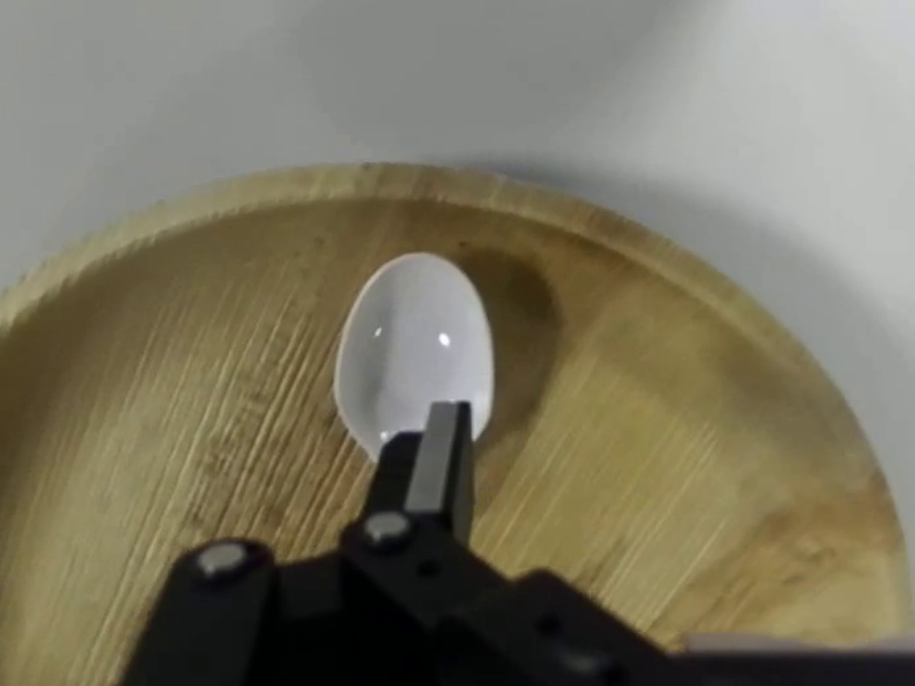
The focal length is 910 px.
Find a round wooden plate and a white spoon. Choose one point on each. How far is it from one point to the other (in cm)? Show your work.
Round wooden plate: at (152, 472), depth ≈ 22.1 cm
White spoon: at (417, 346), depth ≈ 21.1 cm
Offset in the image plane ≈ 7.3 cm
Depth offset = 22.1 - 21.1 = 1.0 cm
Straight-line distance = √(offset in the image plane² + depth offset²) = √(7.3² + 1.0²) = 7.4 cm
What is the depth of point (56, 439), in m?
0.217
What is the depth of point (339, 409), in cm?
22.2
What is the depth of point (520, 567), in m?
0.234
